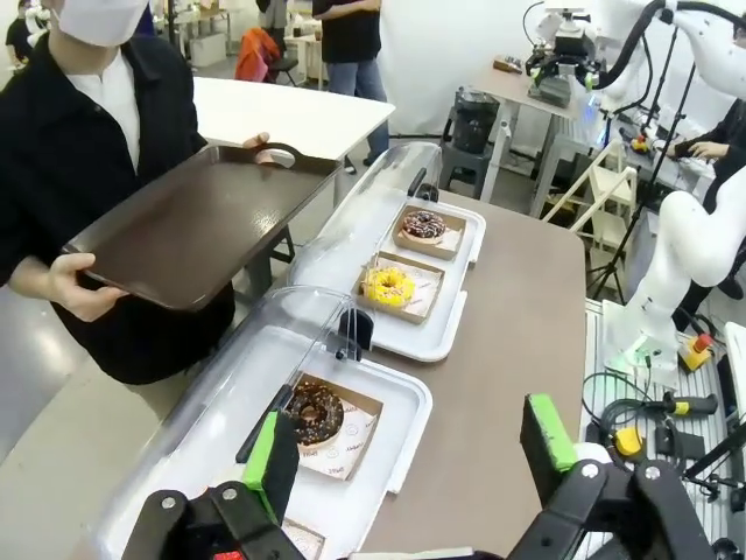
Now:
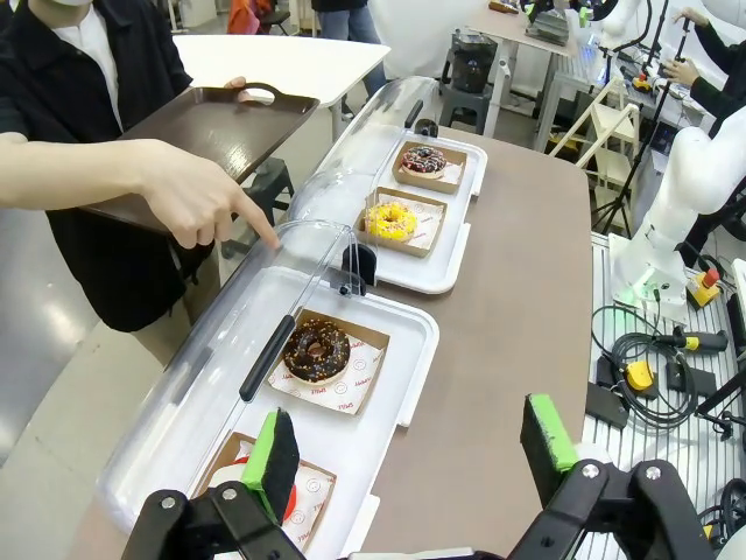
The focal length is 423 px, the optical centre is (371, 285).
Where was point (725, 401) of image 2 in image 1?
[713, 465]
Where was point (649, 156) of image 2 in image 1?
[645, 218]
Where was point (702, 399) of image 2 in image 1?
[690, 463]
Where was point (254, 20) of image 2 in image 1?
[263, 66]
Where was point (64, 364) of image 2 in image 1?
[52, 395]
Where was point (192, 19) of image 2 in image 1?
[203, 59]
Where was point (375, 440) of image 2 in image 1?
[365, 504]
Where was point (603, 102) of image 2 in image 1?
[601, 164]
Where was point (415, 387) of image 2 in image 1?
[406, 455]
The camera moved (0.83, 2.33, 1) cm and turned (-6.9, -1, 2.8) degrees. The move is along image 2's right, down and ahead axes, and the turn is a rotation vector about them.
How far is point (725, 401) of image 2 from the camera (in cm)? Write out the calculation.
In image 1: (713, 465)
Lens distortion: too large to triangulate
Depth by eye ≈ 65.3 cm
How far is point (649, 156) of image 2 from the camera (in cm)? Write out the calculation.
In image 1: (645, 218)
Lens distortion: too large to triangulate
Depth by eye ≈ 182.4 cm
